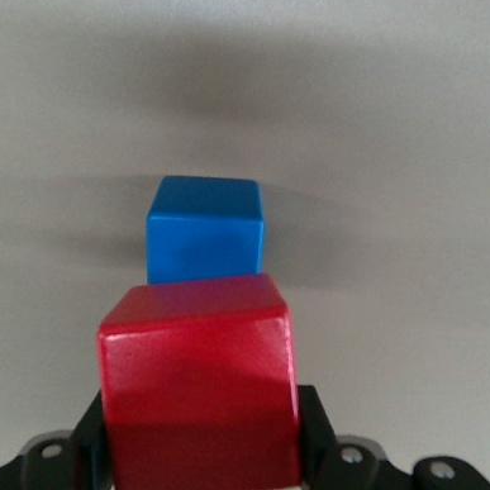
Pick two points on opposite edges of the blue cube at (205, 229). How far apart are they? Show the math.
True span ≈ 5.0 cm
Endpoints: (146, 229), (263, 229)
Span in the image = 263 - 146 = 117 px
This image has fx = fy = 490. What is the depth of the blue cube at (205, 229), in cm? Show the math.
Distance = focal length · true span / span in the image = 490 · 5.0 / 117 = 20.9 cm
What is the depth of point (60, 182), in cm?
24.6
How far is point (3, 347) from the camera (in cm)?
28.8
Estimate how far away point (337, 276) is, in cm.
27.2
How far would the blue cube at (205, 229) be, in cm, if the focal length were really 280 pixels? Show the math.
Distance = focal length · true span / span in the image = 280 · 5.0 / 117 = 12.0 cm
